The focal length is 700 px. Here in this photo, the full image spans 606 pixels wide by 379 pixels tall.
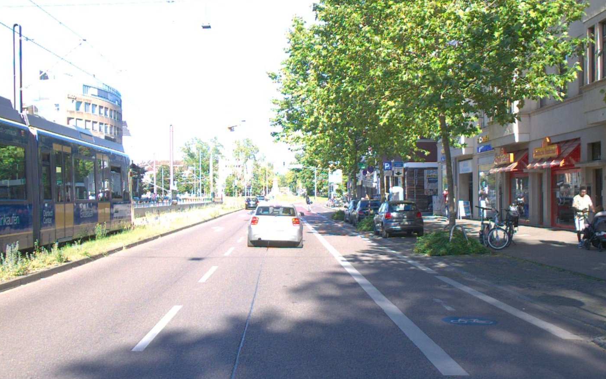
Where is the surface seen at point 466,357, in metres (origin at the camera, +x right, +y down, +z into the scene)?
(1.69, 1.65, 7.24)

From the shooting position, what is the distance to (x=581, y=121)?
2655cm

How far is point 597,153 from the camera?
2605 cm

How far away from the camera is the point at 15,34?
25.4 meters

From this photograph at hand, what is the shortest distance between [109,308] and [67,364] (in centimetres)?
350

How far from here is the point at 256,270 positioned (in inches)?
619

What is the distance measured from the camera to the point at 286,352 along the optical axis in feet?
24.3

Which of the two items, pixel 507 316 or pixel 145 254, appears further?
pixel 145 254

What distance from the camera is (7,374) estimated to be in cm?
622

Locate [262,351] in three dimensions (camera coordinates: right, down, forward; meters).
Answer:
(-0.43, 1.64, 7.41)

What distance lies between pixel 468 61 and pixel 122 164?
498 inches

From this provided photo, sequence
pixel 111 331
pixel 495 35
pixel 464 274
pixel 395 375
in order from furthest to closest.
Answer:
1. pixel 495 35
2. pixel 464 274
3. pixel 111 331
4. pixel 395 375

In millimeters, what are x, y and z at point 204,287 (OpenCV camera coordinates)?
(-1782, 1694, 12689)

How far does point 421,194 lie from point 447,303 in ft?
175

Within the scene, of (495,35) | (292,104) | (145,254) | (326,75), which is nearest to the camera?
(495,35)

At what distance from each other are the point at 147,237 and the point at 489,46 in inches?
500

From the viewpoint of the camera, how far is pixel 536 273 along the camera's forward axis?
607 inches

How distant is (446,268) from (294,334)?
9.63 meters

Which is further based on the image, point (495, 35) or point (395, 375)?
point (495, 35)

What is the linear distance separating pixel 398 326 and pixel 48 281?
746 cm

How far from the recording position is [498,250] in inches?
830

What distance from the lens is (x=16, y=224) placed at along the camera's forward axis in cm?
1499

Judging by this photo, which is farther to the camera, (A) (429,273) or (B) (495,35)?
(B) (495,35)
